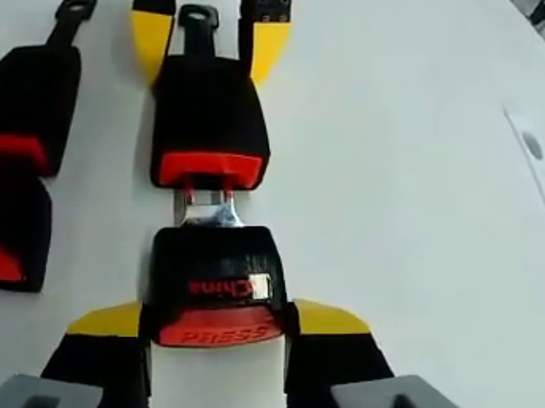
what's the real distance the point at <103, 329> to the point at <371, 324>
12.5cm
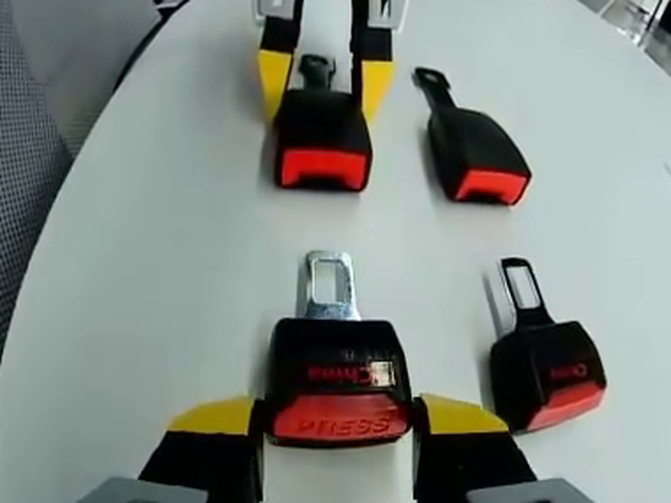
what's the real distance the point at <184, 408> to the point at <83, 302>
7.3cm
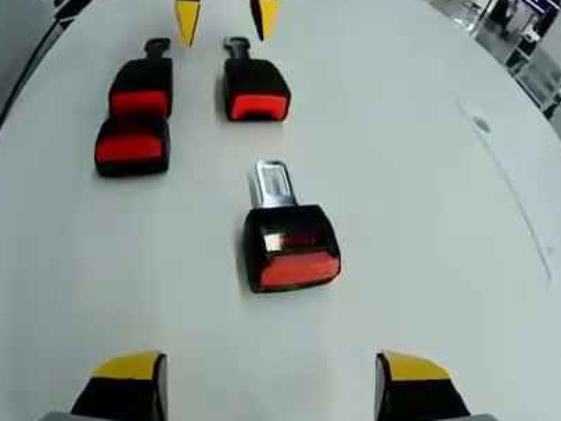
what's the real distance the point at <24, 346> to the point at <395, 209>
28.1cm
